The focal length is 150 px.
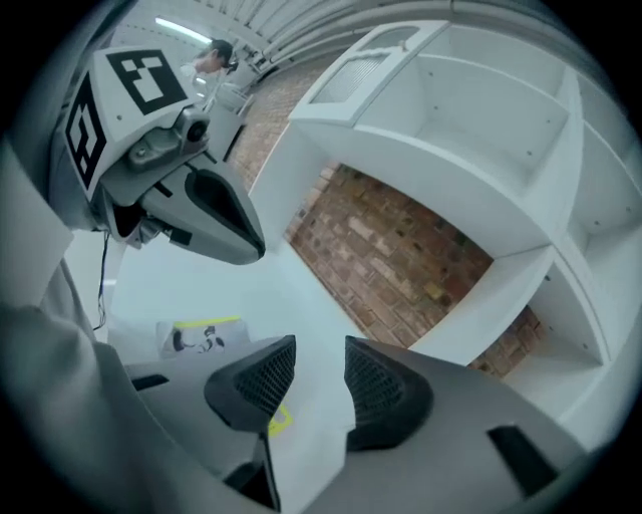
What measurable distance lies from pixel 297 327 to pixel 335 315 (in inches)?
5.64

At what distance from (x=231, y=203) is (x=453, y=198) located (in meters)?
0.37

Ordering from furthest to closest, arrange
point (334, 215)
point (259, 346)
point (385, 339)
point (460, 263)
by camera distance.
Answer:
1. point (334, 215)
2. point (385, 339)
3. point (460, 263)
4. point (259, 346)

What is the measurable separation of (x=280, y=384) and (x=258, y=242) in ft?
0.37

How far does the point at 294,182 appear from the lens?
0.58m

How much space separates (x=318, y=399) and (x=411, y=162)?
1.731 ft

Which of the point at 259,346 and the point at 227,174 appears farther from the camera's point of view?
the point at 227,174

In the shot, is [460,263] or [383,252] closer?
[460,263]

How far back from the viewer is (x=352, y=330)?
45.9 centimetres

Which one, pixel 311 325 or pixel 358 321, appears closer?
pixel 311 325

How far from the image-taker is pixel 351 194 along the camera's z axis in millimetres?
607

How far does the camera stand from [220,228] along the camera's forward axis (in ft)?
0.32

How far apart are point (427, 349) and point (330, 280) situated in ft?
1.45

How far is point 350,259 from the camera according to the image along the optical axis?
595mm

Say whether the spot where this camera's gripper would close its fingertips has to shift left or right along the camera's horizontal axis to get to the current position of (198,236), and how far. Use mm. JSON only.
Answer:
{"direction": "left", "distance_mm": 75}

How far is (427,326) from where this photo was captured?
40.7 cm

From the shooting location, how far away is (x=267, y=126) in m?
1.14

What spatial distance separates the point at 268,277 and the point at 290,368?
1.462 feet

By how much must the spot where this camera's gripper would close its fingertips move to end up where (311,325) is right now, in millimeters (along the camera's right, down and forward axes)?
(-22, 138, 314)

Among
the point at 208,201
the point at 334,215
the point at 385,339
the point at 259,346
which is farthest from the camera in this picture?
the point at 334,215

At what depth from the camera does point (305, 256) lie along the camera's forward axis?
742mm

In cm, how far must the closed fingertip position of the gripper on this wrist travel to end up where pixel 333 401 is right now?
31.6

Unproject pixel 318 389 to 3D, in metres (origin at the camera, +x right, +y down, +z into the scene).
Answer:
(-0.007, 0.292, 0.283)

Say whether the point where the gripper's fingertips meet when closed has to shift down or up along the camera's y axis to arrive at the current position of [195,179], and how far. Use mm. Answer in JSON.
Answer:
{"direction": "up", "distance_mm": 115}

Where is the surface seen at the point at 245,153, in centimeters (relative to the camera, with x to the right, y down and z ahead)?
(-83.5, -117.3, 135.6)

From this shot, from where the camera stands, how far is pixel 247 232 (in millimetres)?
124

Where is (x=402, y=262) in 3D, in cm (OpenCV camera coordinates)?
(27.3, 0.8, 47.4)
